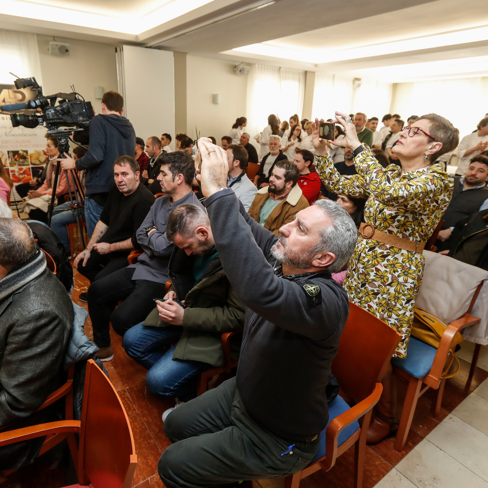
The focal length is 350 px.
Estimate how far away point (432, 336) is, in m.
1.640
